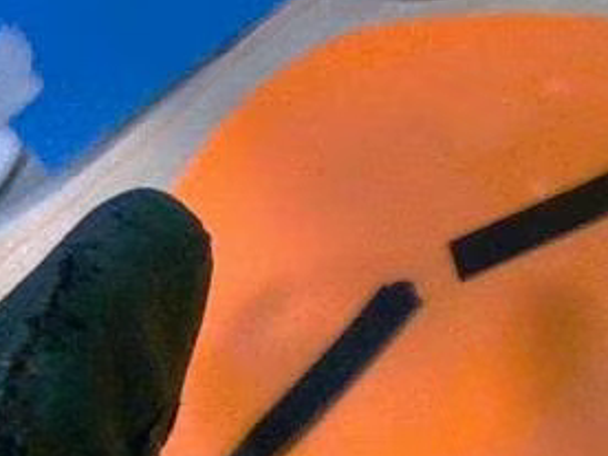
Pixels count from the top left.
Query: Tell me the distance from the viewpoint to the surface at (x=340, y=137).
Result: Around 34.0 cm.
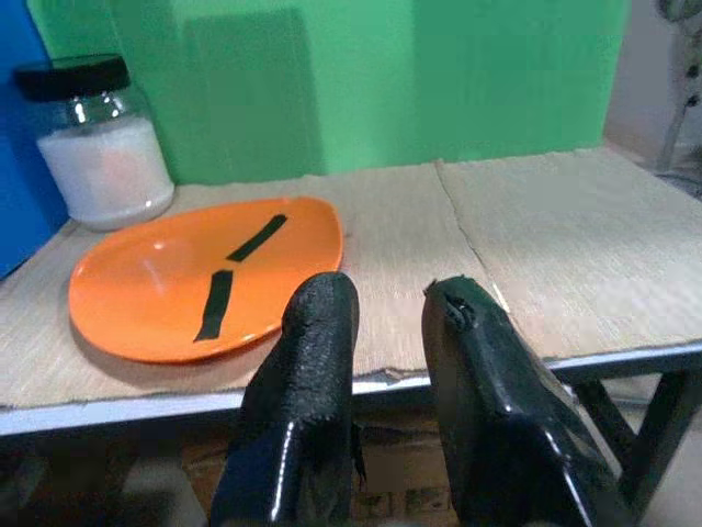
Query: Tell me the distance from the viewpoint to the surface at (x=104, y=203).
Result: Around 47.2 cm.
